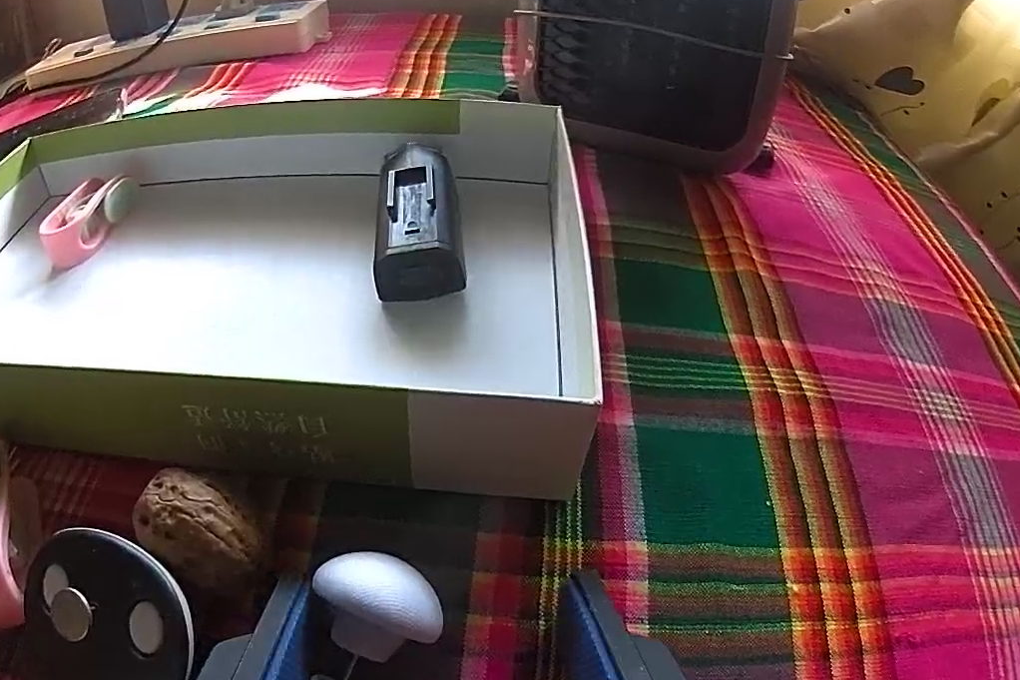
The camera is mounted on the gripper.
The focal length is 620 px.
Once the image is turned upside down by a half-turn rotation, is the black disc on the left or right of the white mushroom-shaped knob?
1: right 2: left
Answer: 1
If objects in the photo were listed from top to bottom, which of the black block at (417, 232) or the black disc would come earlier?
1: the black block 2: the black disc
Answer: 1
To touch the black block at (417, 232) and then the pink clip, should the gripper travel to the right or left?
1: left 2: right
Answer: 1
Excluding the object nearer the left edge of the view, which one remains, the white mushroom-shaped knob or the pink clip?
1: the white mushroom-shaped knob 2: the pink clip
Answer: 1
